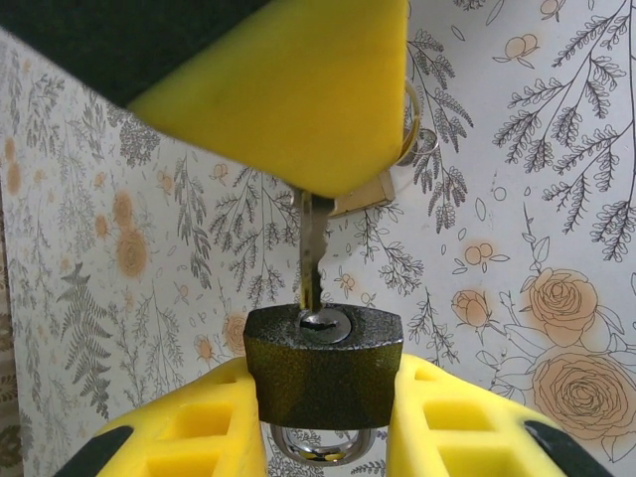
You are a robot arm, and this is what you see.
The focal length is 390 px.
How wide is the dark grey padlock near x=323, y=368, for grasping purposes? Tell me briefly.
About 3.1 cm.

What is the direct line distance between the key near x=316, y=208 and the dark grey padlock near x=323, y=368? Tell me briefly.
3.1 cm or so.

